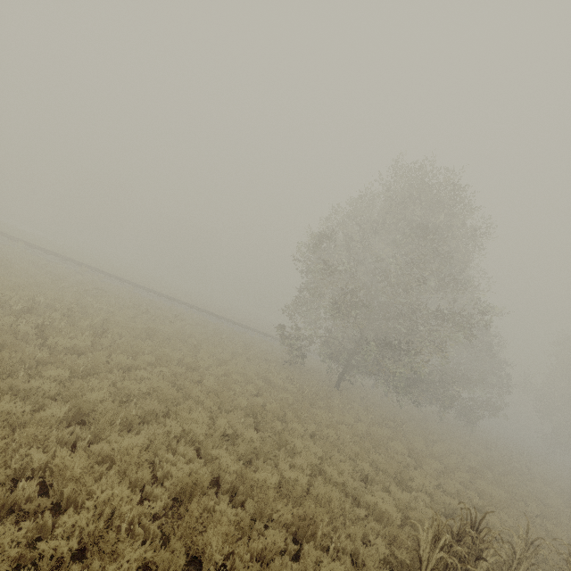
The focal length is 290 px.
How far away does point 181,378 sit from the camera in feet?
35.2

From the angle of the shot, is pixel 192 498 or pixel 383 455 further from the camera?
pixel 383 455

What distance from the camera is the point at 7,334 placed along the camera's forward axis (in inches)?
315

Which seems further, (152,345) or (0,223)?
(0,223)

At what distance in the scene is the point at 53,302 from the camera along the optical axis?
42.6 ft

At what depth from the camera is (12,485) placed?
14.6 feet

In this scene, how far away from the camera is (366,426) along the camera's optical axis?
1496 cm

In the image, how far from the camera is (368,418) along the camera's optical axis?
57.8 feet

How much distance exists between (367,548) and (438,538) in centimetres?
149

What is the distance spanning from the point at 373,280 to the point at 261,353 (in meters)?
10.5

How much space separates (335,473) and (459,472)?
9.63 metres

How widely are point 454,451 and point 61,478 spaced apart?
2160 cm

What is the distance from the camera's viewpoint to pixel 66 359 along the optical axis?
870cm

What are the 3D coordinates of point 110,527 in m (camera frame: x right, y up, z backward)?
(-2.68, -3.71, -4.37)

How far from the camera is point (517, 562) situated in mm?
6777

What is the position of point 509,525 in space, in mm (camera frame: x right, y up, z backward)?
(8068, -8646, -10266)

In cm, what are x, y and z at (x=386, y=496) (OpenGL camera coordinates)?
(299, -624, -844)

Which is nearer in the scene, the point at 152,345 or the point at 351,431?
the point at 152,345

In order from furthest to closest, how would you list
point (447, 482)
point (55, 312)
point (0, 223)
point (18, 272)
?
point (0, 223)
point (18, 272)
point (447, 482)
point (55, 312)

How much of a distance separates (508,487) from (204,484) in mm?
17132

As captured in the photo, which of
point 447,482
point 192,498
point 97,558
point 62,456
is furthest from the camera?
point 447,482
